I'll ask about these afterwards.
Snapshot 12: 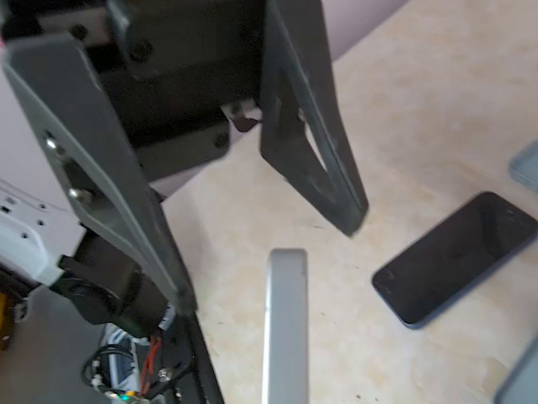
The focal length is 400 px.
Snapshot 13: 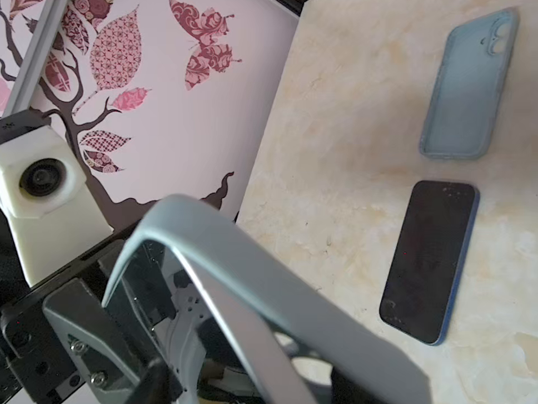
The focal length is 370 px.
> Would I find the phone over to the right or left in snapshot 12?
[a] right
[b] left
[a] right
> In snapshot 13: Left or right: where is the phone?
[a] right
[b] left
[a] right
